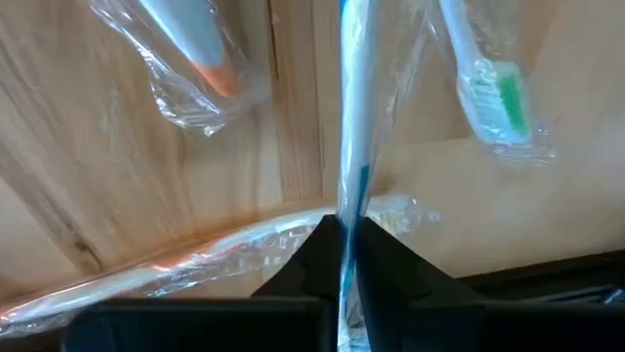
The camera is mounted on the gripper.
estimated depth of the surface at column 86, row 50:
8 cm
the surface at column 43, row 82-to-surface at column 557, row 171 depth gap:
6 cm
the surface at column 557, row 198 observed depth:
15 cm
the surface at column 244, row 126 z distance from camera:
10 cm
the surface at column 265, row 208 distance from lens:
12 cm
depth to the surface at column 19, row 268:
12 cm
true distance the surface at column 557, row 171 to the surface at column 19, row 268:
21 cm
